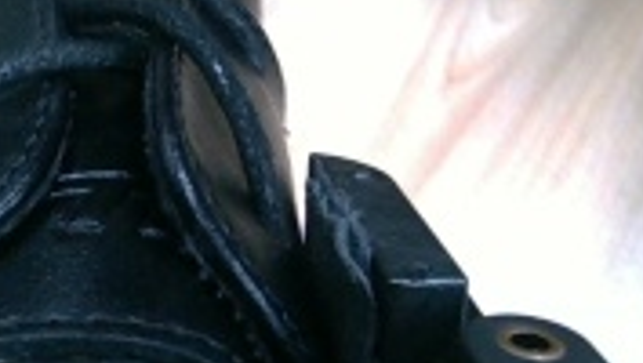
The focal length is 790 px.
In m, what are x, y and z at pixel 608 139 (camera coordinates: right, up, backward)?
(0.087, 0.013, -0.265)

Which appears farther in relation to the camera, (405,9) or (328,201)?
(405,9)

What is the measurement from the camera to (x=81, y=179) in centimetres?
8.1

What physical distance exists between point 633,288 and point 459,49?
0.087 m

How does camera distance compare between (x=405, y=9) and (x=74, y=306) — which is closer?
(x=74, y=306)

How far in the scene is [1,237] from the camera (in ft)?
0.236

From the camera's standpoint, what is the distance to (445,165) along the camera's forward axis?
9.10 inches

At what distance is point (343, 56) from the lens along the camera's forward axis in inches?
8.94

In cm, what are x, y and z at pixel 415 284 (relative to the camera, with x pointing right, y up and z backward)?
(0.8, -0.9, -7.4)

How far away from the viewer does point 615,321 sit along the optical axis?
24.2 cm

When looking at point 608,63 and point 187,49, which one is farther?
point 608,63

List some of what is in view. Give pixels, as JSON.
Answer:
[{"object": "laces", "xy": [136, 63]}]

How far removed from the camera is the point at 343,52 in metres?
0.227

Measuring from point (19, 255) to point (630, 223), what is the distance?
0.725 feet

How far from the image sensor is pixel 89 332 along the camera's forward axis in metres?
0.068

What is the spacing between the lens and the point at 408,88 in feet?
0.769

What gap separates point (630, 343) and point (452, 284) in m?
0.187
